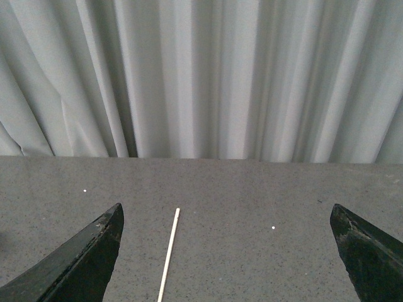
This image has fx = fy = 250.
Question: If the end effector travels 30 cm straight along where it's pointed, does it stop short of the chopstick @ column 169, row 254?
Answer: no

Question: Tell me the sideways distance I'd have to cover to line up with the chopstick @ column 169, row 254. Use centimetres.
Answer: left: 6.3 cm

